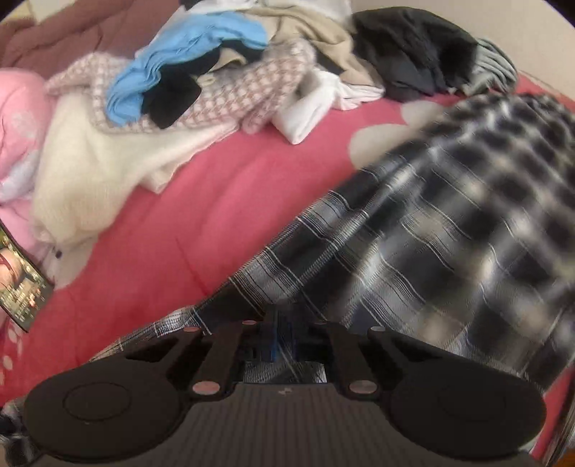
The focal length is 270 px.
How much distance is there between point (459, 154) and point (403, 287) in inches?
6.63

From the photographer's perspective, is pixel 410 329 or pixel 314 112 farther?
pixel 314 112

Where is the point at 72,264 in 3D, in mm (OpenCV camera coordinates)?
(-250, 19, 236)

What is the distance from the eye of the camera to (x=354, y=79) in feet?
0.937

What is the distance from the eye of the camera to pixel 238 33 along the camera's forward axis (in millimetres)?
215

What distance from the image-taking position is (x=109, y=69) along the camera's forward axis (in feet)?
0.632

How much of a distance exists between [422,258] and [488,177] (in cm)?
12.9

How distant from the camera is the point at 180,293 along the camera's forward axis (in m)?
0.189

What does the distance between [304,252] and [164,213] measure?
0.149 m

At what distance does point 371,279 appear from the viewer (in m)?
0.170

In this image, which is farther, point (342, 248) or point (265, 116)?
point (265, 116)

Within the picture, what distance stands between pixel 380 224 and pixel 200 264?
0.139m

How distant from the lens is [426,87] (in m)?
0.295

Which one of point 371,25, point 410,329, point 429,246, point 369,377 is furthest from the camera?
point 371,25

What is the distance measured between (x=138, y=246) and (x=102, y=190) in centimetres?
6.9

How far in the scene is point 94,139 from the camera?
210 mm

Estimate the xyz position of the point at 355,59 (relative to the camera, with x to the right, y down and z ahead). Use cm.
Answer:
(8.7, -24.5, 27.9)

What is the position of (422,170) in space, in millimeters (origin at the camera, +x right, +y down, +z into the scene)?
(122, -71, 216)

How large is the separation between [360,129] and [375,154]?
5.0 cm

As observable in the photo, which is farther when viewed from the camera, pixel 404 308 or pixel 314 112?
pixel 314 112

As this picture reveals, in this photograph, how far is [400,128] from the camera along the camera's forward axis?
261 millimetres

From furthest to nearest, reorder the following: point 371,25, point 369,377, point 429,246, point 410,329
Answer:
point 371,25
point 429,246
point 410,329
point 369,377

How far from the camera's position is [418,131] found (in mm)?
250
